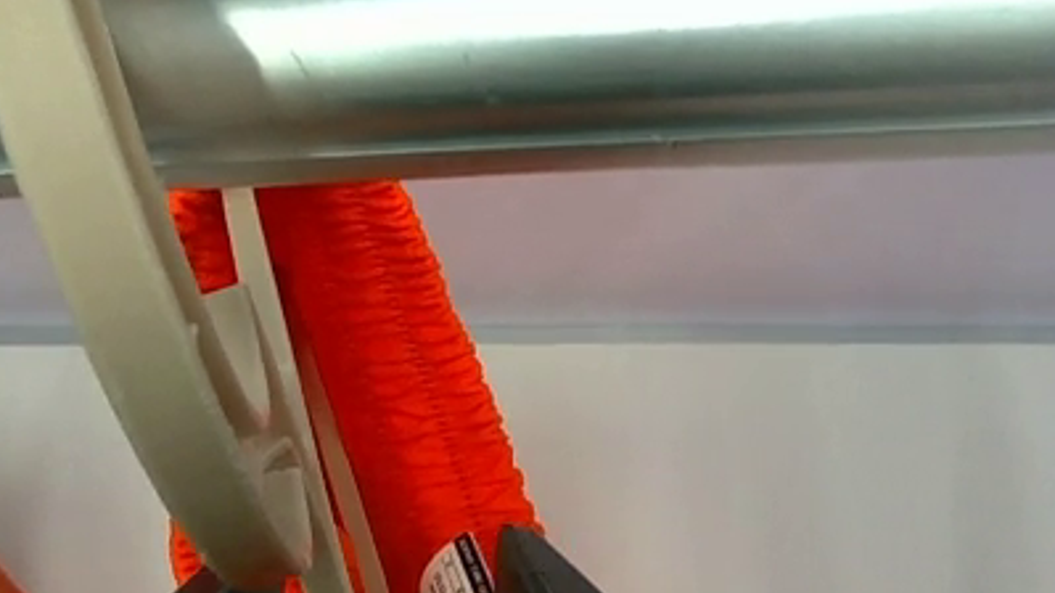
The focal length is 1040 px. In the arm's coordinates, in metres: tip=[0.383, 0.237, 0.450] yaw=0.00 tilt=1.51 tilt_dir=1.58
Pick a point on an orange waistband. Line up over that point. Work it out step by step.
Orange waistband: pixel (387, 459)
Where the gripper would land: (384, 551)
Error right in the picture ≈ -0.007 m
Error up in the picture ≈ 0.046 m
Picture right, in the arm's axes = (cos(yaw), sin(yaw)) = (cos(0.00), sin(0.00)) = (1.000, 0.000)
Picture up, in the arm's axes = (-sin(yaw), cos(yaw)) = (0.000, 1.000)
Move = error right × picture right + error up × picture up = -0.007 × (1.000, 0.000) + 0.046 × (0.000, 1.000) = (-0.007, 0.046) m
Goal = tip + move = (0.383, 0.237) + (-0.007, 0.046) = (0.376, 0.283) m
Length of the move = √((-0.007)² + 0.046²) = 0.047 m
Lined up before the move (within 0.02 m)? 0.047 ≥ 0.02, so no
